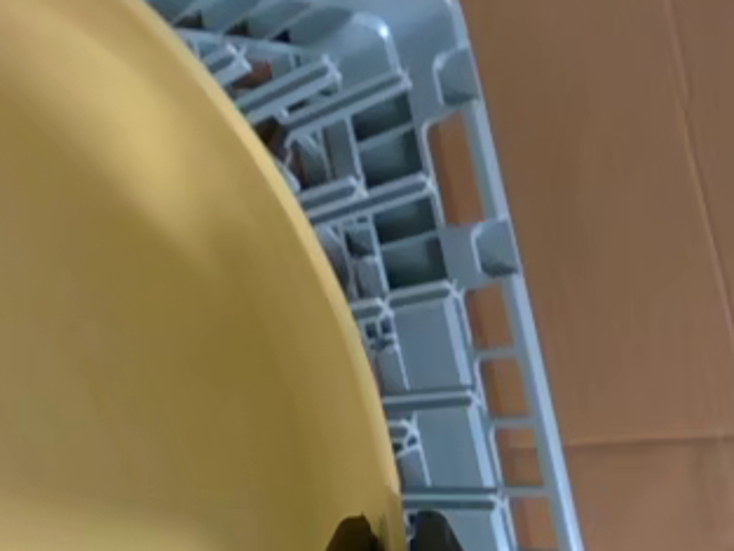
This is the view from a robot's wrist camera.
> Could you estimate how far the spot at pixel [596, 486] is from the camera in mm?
507 mm
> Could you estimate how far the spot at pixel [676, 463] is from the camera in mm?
472 mm
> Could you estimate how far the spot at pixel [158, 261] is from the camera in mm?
118 mm
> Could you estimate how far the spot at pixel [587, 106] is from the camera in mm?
476 mm
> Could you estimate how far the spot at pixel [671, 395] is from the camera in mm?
468 mm
